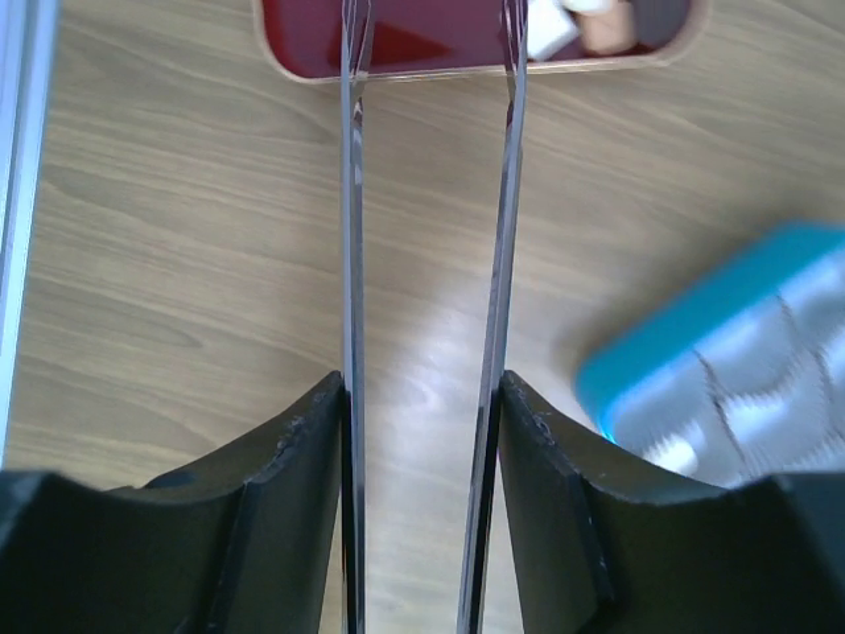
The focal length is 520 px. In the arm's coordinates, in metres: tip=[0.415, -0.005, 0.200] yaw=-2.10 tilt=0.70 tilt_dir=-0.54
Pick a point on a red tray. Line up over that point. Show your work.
Red tray: at (424, 38)
Spot straight below the gripper: (422, 297)
Offset right in the picture: about 0.003 m
Offset up in the picture: about 0.150 m
Picture right, in the arm's axes = (cos(yaw), sin(yaw)) = (cos(-2.10), sin(-2.10)) = (-0.505, -0.863)
Picture up, in the arm's axes = (-sin(yaw), cos(yaw)) = (0.863, -0.505)
Move = offset right * picture right + offset up * picture up = 0.003 * (-0.505, -0.863) + 0.150 * (0.863, -0.505) = (0.128, -0.078) m
New position = tip + move = (0.415, -0.005) + (0.128, -0.078) = (0.543, -0.083) m
Length of the move = sqrt(0.128^2 + (-0.078)^2) = 0.150 m
Lined up to begin with (within 0.02 m)? 0.150 >= 0.02, so no
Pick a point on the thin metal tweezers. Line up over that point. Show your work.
Thin metal tweezers: at (350, 184)
Spot straight below the gripper: (422, 297)
Offset right in the picture: about -0.043 m
Offset up in the picture: about 0.069 m
Picture right, in the arm's axes = (cos(yaw), sin(yaw)) = (cos(-2.10), sin(-2.10)) = (-0.505, -0.863)
Picture up, in the arm's axes = (-sin(yaw), cos(yaw)) = (0.863, -0.505)
Move = offset right * picture right + offset up * picture up = -0.043 * (-0.505, -0.863) + 0.069 * (0.863, -0.505) = (0.081, 0.002) m
New position = tip + move = (0.415, -0.005) + (0.081, 0.002) = (0.496, -0.003) m
Length of the move = sqrt(0.081^2 + 0.002^2) = 0.081 m
Lined up to begin with (within 0.02 m)? 0.081 >= 0.02, so no
